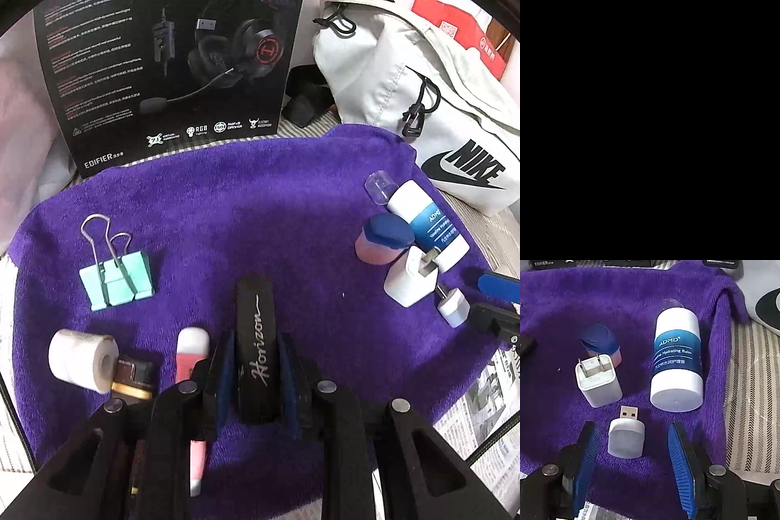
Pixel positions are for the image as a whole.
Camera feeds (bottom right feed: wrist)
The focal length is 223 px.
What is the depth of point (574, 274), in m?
0.239
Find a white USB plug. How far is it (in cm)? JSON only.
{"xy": [625, 436], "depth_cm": 13.3}
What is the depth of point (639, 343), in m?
0.200
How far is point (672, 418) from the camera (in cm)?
15.6
